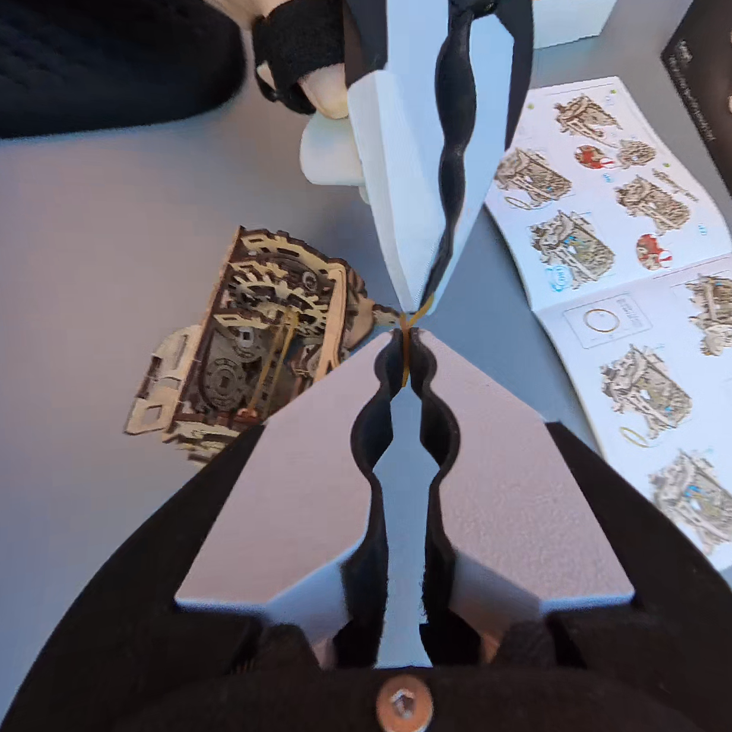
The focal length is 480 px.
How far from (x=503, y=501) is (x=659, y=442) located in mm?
199

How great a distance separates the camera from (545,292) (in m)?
0.257

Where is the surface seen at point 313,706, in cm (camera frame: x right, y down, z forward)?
(-0.5, 3.6, 5.0)

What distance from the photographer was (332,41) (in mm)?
139

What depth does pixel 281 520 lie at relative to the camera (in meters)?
0.077

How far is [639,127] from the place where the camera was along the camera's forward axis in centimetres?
30.7

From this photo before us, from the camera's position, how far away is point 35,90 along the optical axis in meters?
0.275

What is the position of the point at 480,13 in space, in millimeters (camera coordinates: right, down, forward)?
(40, -118, 160)

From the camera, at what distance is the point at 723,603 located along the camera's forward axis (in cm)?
5.8

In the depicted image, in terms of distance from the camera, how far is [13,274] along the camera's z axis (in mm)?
257

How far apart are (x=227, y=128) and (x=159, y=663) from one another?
29.9 cm

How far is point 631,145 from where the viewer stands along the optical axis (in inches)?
11.82

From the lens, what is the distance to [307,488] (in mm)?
82

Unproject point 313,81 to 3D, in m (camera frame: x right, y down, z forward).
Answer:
(-0.014, -0.086, 0.149)
